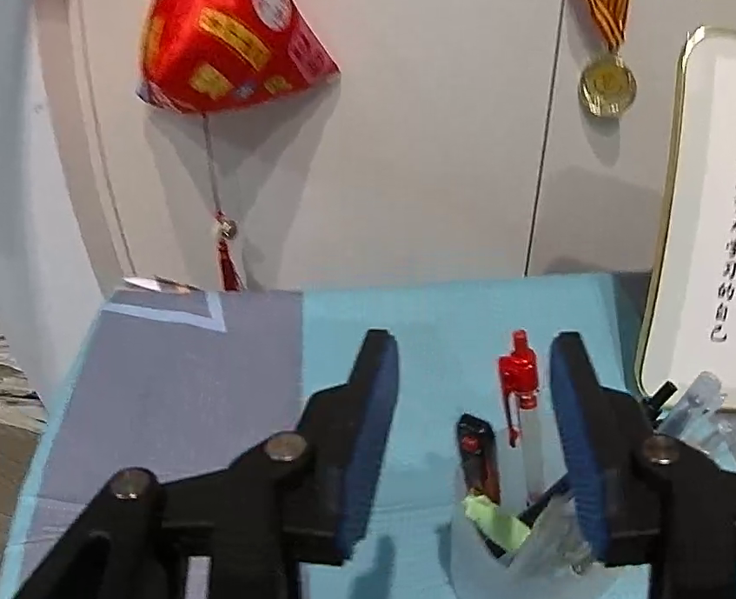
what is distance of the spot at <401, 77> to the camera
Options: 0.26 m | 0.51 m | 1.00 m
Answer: 0.51 m
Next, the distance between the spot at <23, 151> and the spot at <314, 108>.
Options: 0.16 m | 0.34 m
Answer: 0.34 m
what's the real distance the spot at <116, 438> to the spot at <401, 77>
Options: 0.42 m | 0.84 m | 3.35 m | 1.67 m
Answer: 0.42 m
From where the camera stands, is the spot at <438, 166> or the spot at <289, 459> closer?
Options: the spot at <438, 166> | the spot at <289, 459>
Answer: the spot at <289, 459>
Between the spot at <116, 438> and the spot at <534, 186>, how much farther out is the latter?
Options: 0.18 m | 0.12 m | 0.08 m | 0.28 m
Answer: 0.28 m
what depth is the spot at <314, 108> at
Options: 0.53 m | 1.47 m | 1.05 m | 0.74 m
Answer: 0.53 m
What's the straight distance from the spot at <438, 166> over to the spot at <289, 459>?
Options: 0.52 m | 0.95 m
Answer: 0.52 m
